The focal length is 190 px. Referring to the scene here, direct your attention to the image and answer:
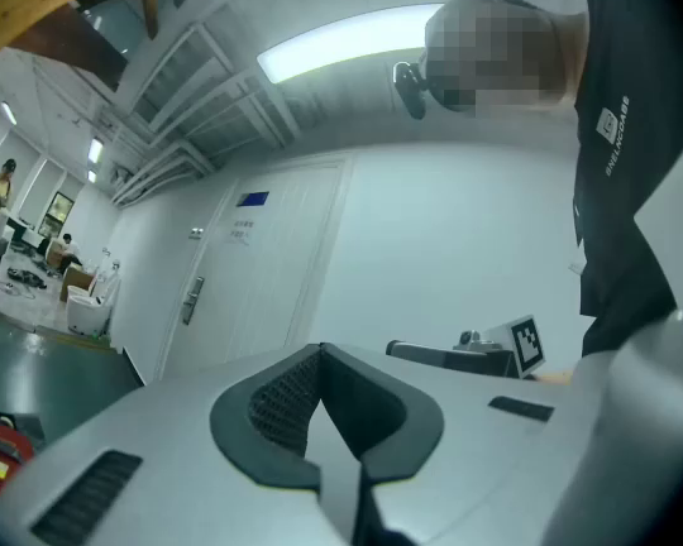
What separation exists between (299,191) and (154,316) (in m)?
1.606

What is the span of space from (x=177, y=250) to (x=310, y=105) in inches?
67.75

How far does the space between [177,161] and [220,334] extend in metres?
2.071

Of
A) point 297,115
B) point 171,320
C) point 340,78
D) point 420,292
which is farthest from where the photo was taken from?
point 297,115

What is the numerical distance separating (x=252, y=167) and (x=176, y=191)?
152.7cm

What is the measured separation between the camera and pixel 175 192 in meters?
1.896

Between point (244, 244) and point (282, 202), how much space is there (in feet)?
1.206

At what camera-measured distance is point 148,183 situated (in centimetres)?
209.6

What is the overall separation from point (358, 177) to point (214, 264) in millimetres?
1110

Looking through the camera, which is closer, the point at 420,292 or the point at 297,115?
the point at 420,292

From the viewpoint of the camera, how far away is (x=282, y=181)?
4.002 feet

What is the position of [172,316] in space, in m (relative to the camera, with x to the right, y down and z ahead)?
(-1.235, 0.366, 1.114)

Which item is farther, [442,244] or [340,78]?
[340,78]

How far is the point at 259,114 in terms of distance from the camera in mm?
1069

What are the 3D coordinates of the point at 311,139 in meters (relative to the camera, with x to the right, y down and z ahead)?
(-0.222, -1.078, 1.315)

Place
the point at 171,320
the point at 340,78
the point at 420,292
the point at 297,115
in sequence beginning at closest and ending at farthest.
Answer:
the point at 420,292, the point at 340,78, the point at 171,320, the point at 297,115

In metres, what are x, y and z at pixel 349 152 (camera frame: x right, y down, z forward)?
(0.070, -0.801, 1.130)

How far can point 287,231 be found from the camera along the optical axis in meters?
1.046

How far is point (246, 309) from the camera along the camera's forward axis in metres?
0.955

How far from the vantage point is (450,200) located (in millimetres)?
845

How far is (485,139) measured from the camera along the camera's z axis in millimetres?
895

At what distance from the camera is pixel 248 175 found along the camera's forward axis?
1.395 meters

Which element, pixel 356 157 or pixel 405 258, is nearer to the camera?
pixel 405 258
